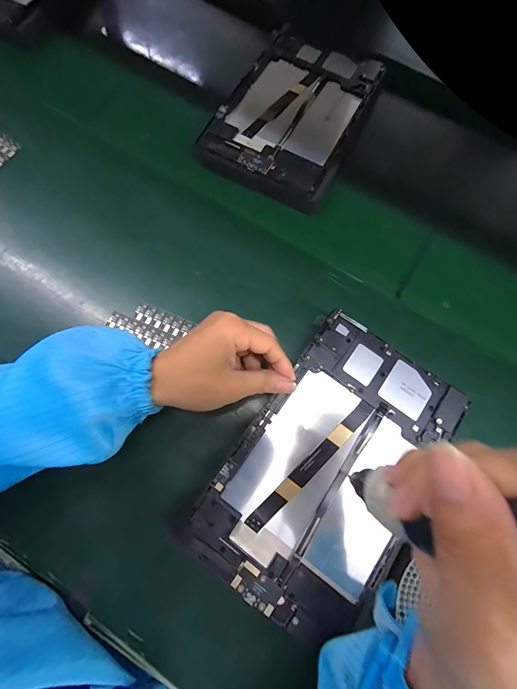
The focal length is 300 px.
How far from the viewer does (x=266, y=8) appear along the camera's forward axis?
64.2 centimetres

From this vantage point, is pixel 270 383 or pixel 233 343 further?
pixel 270 383

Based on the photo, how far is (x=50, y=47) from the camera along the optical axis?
421mm

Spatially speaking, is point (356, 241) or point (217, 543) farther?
point (356, 241)

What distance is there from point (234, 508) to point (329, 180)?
1.163ft

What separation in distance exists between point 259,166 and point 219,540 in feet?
1.22

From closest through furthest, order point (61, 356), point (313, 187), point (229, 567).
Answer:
point (61, 356)
point (229, 567)
point (313, 187)

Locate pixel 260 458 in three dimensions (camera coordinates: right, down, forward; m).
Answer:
(0.002, 0.098, 0.256)

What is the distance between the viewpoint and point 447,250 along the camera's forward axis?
0.35m

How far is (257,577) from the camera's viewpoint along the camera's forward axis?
0.23m

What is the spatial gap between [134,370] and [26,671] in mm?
193

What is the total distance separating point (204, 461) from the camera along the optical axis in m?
0.28

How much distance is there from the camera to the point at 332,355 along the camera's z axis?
280 millimetres

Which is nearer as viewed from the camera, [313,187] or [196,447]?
[196,447]

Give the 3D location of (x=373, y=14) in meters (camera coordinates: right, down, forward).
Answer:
(0.240, -0.688, 0.626)

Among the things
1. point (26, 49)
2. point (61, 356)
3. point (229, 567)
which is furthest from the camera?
point (26, 49)

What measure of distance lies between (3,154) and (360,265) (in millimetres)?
429

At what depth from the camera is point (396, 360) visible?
28.4 cm

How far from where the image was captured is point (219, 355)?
8.81 inches

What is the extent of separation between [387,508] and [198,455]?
194 mm

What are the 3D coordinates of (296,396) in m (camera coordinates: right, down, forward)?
(0.035, 0.047, 0.271)

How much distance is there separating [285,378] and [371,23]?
838mm

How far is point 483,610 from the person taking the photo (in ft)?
0.29
